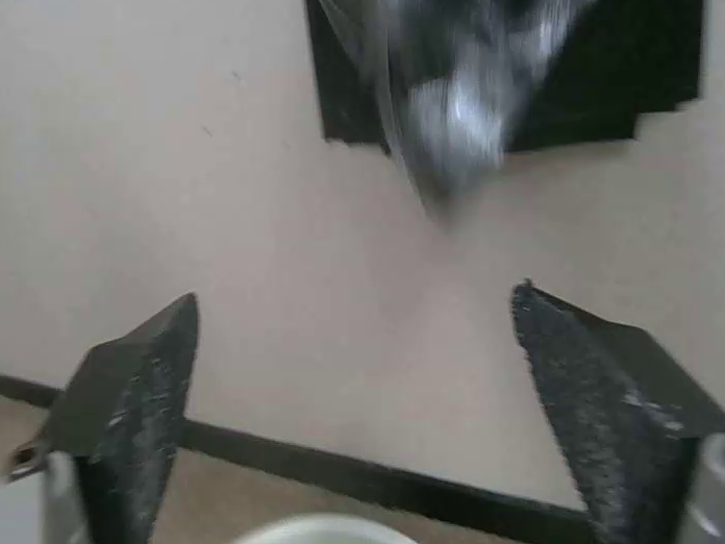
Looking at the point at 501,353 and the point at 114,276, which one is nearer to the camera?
the point at 501,353

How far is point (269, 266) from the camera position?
2.045ft

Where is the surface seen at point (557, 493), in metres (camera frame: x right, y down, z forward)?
(0.219, 0.189, 0.582)

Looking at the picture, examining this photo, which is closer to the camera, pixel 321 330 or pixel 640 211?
pixel 640 211

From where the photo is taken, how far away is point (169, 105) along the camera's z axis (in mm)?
591

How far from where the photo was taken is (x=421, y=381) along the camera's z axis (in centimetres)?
60.0

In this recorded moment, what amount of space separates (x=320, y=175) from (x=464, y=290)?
17.6cm

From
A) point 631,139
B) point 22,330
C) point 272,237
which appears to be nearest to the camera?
point 631,139

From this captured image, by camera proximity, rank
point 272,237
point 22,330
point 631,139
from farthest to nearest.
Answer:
point 22,330 > point 272,237 > point 631,139

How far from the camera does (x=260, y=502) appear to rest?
75.7 centimetres

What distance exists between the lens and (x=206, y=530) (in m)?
0.734

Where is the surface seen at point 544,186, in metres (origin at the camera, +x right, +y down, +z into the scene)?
(0.158, -0.056, 0.464)

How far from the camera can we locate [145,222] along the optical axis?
26.89 inches

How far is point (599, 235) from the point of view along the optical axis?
0.463 m

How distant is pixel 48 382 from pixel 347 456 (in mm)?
690

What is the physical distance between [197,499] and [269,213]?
1.336ft

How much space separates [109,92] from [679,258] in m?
0.628

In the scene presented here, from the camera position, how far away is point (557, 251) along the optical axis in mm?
482

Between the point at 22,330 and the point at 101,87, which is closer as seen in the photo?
the point at 101,87

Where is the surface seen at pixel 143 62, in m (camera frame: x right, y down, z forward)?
(-0.259, -0.185, 0.583)

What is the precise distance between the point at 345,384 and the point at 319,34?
1.061 feet

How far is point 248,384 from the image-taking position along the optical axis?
72.6 cm

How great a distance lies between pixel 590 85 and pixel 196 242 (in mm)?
473
